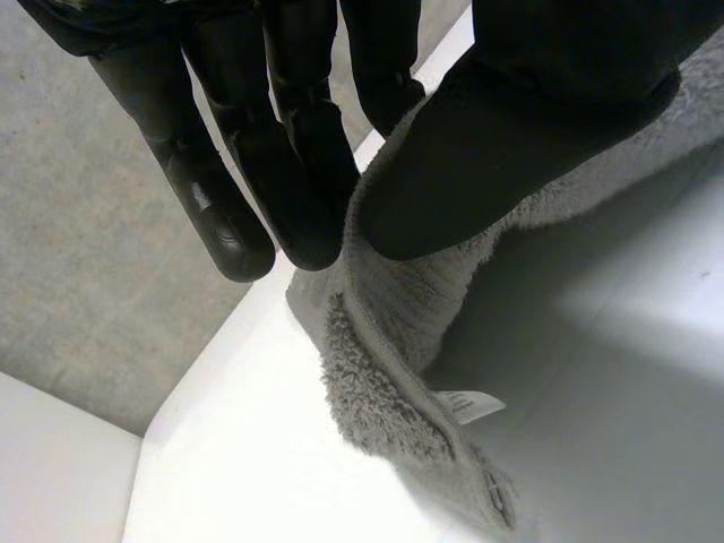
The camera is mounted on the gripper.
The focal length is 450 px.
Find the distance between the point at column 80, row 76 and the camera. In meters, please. 0.55 meters.
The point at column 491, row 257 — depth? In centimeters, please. 23 centimeters.
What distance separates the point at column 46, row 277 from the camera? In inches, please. 22 inches.
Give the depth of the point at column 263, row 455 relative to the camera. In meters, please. 0.32 meters.
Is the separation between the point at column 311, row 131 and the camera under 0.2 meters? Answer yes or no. Yes.
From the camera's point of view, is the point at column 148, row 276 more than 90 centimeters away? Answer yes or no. No.
